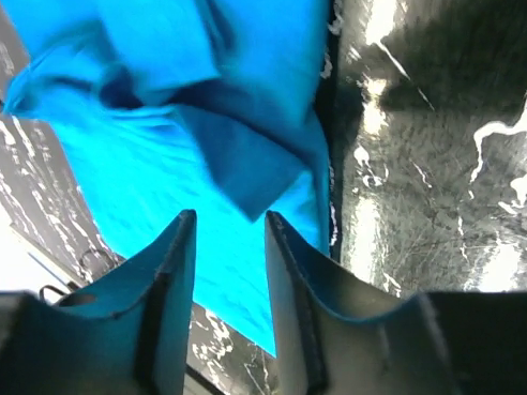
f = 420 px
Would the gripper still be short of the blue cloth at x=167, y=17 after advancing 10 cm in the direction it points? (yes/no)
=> No.
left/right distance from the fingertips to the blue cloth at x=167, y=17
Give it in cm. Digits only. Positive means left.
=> 2.3
